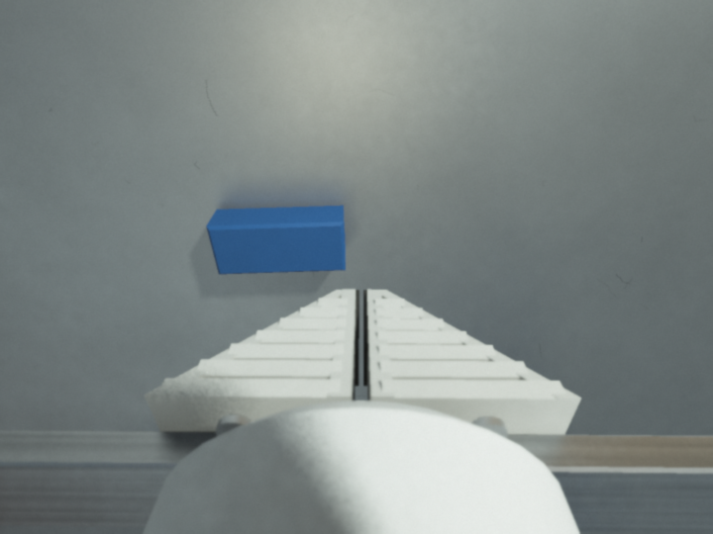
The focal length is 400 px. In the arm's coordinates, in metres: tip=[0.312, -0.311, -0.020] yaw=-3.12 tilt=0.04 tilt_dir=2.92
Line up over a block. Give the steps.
Block: at (278, 239)
Going straight down, the gripper lands at: (355, 197)
Error right in the image ≈ -0.030 m
Error up in the image ≈ -0.010 m
Image right, in the arm's axes = (cos(yaw), sin(yaw)) = (cos(-3.12), sin(-3.12)) = (-1.000, -0.022)
Image up, in the arm's axes = (-sin(yaw), cos(yaw)) = (0.022, -1.000)
Move = error right · image right + error up · image up = -0.030 · (-1.000, -0.022) + (-0.010) · (0.022, -1.000) = (0.030, 0.011) m
Goal = tip + move = (0.312, -0.311) + (0.030, 0.011) = (0.342, -0.300) m
Length of the move = √(0.030² + 0.011²) = 0.032 m
Lined up to begin with (within 0.02 m)? 0.032 ≥ 0.02, so no
